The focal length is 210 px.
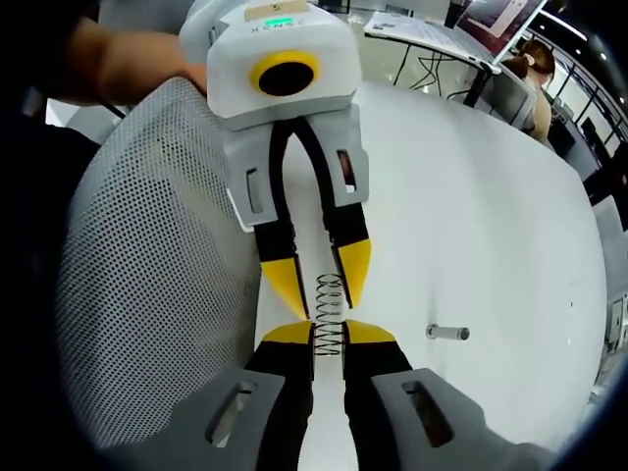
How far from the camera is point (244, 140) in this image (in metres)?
0.103

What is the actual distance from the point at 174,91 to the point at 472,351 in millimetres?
396

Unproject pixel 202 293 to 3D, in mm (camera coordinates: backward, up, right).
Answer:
(-163, -58, -110)

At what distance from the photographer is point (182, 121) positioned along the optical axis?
0.128m

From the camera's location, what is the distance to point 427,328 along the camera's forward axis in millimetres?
177

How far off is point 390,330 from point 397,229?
0.357 ft

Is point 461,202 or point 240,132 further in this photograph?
point 461,202

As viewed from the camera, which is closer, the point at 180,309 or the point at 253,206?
the point at 253,206

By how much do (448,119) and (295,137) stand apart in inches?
12.15

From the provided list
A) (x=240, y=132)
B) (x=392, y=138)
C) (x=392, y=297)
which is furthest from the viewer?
(x=392, y=138)

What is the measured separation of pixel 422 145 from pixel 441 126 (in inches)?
3.66

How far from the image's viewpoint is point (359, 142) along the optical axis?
0.112 meters

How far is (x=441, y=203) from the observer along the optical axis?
234mm

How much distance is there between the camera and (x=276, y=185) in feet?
0.364

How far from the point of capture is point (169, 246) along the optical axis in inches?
5.25

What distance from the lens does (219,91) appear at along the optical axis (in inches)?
2.51

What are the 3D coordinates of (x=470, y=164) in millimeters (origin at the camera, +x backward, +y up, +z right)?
(-266, 111, 246)
